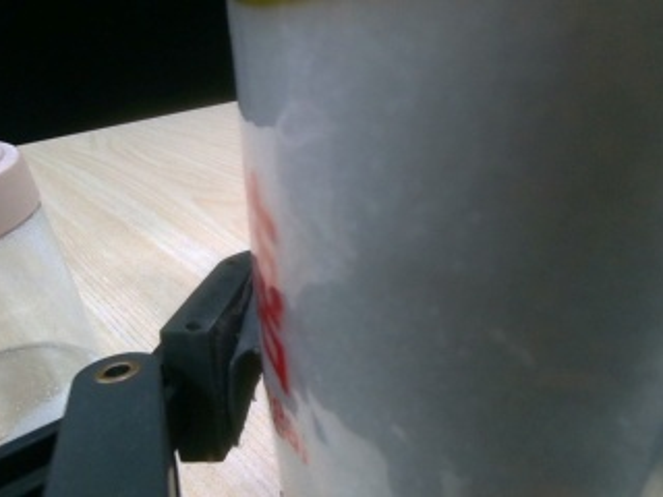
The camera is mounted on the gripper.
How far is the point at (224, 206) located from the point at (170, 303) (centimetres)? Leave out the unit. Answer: 11.7
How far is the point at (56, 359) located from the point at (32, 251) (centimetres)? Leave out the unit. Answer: 3.9
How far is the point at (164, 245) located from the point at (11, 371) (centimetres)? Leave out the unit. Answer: 14.8
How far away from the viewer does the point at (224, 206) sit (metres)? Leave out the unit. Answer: 0.335
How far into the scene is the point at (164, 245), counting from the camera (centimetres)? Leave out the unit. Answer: 28.8
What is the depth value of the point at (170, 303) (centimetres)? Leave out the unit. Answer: 23.4
